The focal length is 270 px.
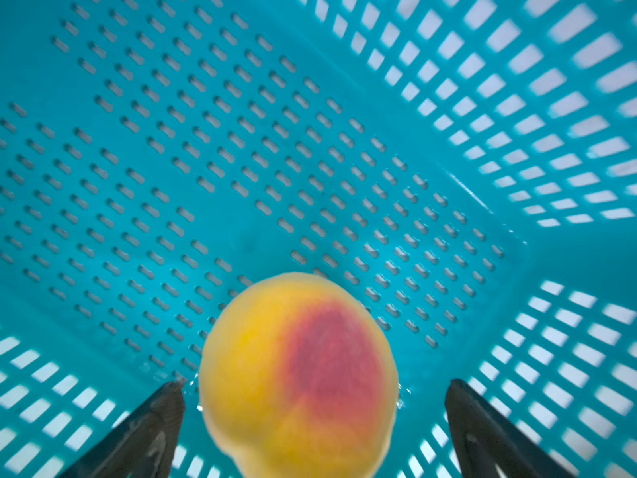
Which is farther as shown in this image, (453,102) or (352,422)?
(453,102)

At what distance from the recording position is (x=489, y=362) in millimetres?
154

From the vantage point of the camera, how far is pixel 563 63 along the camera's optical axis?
94 mm

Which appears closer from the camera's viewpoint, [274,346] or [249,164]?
[274,346]

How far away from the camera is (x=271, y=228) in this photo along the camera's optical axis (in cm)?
14.4

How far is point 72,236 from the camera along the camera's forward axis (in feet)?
0.437

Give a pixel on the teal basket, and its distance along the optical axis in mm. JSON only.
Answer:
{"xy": [202, 166], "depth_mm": 137}

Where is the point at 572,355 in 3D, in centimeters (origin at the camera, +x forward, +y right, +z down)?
(12.9, 11.8, 5.1)

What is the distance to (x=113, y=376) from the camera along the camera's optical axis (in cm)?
13.3

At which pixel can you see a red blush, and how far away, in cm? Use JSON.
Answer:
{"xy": [297, 373], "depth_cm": 8.2}

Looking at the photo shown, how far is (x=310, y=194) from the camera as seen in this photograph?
14.5 cm

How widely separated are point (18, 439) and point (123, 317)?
0.054 m

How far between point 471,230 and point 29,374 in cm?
22.9

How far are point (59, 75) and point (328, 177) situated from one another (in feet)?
0.456

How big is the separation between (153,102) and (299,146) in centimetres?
7.6

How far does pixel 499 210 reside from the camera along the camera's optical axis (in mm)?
153

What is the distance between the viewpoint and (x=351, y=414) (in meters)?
0.084

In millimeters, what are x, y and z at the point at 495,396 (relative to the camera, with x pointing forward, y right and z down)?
(146, 93, 78)
